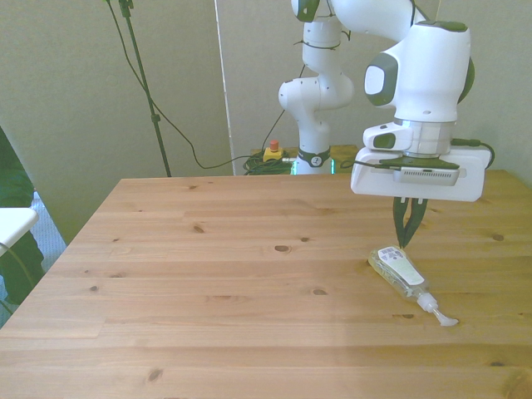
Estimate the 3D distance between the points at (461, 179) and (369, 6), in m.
0.369
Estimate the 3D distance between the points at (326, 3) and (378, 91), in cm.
37.8
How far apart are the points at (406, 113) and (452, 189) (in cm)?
14.4
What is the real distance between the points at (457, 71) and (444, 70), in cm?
1.9
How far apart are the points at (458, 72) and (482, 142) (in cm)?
12.1
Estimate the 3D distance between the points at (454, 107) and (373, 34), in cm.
29.9
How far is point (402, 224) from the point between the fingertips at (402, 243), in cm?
4.2
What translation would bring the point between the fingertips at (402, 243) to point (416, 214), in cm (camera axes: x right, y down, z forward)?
0.8, -5.1, -3.4
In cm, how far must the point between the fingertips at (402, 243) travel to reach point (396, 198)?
9.1
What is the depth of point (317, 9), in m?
0.784
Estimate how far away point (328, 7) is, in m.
0.779
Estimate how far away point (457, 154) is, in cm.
49.4
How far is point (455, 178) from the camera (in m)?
0.507
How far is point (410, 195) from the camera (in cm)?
53.9
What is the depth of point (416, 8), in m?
0.622
